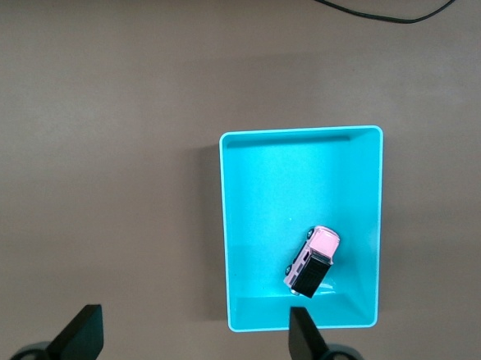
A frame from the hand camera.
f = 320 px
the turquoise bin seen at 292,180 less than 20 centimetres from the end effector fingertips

no

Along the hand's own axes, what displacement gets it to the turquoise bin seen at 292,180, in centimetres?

In the end effector's own frame, reaching the turquoise bin seen at 292,180 takes a move of 14.5 centimetres to the right, 4.3 centimetres up and 41.4 centimetres forward.

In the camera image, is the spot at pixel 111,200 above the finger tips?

Yes.

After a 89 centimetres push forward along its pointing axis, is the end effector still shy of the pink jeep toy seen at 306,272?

no

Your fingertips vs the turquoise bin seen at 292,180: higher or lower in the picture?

In the picture, the fingertips appear lower than the turquoise bin seen at 292,180.

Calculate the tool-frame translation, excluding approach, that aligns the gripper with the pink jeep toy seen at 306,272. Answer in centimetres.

To line the gripper up with the pink jeep toy seen at 306,272 in its own frame, it should move 15.9 centimetres to the right and 10.8 centimetres down.

